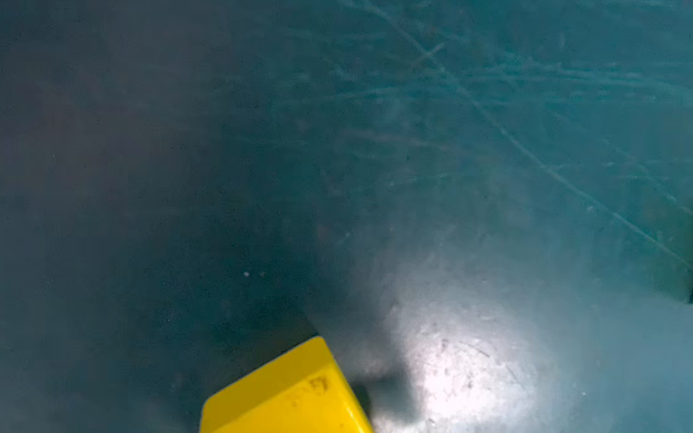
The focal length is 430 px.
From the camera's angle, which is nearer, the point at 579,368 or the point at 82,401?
the point at 82,401

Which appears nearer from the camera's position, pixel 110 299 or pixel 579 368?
pixel 110 299

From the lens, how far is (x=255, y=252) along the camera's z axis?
9.2 cm

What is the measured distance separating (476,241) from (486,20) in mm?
44

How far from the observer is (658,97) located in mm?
103

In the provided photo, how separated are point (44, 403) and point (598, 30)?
140 millimetres

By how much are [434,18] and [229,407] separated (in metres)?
0.085

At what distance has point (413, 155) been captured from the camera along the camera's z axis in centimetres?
9.4

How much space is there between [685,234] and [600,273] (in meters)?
0.027

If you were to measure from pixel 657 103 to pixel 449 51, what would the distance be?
0.055m

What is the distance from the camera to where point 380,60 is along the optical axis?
89 millimetres

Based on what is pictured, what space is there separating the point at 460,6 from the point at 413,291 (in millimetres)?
57

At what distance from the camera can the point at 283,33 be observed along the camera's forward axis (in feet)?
0.279

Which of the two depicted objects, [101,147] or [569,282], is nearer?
[101,147]

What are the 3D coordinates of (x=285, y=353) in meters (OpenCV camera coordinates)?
(-0.014, 0.030, 0.097)

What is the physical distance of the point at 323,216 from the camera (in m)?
0.093

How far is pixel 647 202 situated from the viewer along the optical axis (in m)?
0.108

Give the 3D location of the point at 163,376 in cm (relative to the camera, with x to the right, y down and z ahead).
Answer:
(-4.0, 3.3, 9.3)

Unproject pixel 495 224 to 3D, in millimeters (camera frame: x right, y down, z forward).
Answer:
(35, 2, 101)

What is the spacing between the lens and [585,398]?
118 millimetres

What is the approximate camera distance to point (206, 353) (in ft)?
0.309
